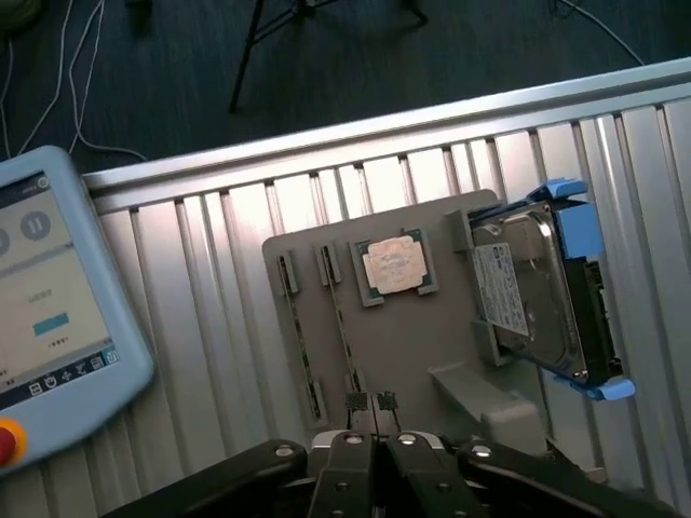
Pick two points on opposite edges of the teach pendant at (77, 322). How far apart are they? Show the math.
Physical size ≈ 21.0 cm
Edge pixels: (77, 174), (77, 440)
Size in the image = 440 − 174 = 266 px
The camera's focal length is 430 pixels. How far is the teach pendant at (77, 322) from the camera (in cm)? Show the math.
Distance from the camera = focal length × physical size / size in the image = 430 × 21.0 / 266 = 33.9 cm
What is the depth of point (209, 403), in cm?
36.5
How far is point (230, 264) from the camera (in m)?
0.369
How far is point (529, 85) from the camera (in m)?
1.216
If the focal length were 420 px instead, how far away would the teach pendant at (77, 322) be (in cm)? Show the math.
Distance from the camera = focal length × physical size / size in the image = 420 × 21.0 / 266 = 33.2 cm
